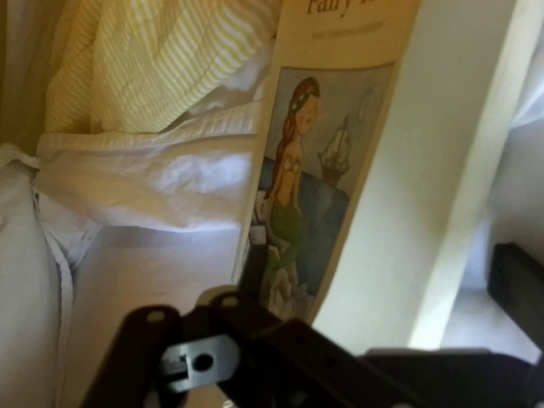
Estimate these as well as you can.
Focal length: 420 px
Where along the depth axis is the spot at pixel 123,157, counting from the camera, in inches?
~17.2 in.
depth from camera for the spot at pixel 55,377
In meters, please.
~0.577 m.
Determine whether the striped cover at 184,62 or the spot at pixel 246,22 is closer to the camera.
The spot at pixel 246,22.
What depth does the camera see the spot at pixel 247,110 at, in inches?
~11.0 in.
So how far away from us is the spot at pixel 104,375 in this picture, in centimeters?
~9.1 cm.
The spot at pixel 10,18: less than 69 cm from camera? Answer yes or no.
No.
